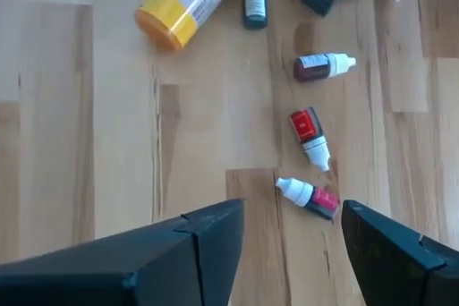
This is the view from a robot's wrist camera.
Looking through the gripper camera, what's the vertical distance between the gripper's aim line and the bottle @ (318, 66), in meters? That's 0.046m up, gripper frame.
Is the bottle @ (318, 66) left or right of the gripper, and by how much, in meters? Probably 0.027m right.
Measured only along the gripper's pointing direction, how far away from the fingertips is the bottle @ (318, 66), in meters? It's 0.131m.
